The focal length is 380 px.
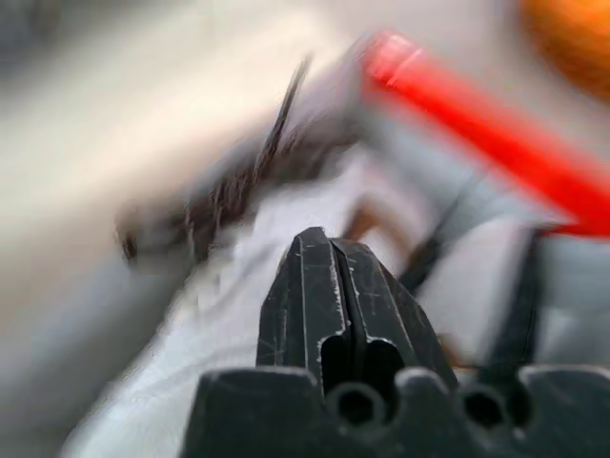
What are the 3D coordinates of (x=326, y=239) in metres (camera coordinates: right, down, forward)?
(0.006, 0.003, 0.085)

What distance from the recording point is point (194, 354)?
107mm

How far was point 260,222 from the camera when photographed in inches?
4.93

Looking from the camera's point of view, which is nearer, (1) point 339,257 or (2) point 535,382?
(2) point 535,382

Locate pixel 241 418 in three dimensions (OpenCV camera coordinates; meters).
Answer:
(-0.007, 0.023, 0.046)

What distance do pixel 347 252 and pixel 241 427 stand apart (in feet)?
0.145

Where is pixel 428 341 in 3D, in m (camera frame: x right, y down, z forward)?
(0.021, 0.019, 0.062)

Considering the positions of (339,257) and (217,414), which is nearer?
(217,414)

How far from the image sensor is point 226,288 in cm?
11.5

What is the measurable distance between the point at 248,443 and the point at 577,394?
1.69 inches

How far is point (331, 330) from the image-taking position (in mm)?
61

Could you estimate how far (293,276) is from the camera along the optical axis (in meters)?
0.072

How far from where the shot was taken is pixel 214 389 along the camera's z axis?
4.8 centimetres

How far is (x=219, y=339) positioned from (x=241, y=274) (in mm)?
20

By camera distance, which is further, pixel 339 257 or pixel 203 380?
pixel 339 257

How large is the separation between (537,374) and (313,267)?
0.039m

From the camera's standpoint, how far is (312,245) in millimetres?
81

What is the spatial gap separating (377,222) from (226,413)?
0.327 ft

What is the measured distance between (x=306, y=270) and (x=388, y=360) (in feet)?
0.072

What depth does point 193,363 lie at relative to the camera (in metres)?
0.105

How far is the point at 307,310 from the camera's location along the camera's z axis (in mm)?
64
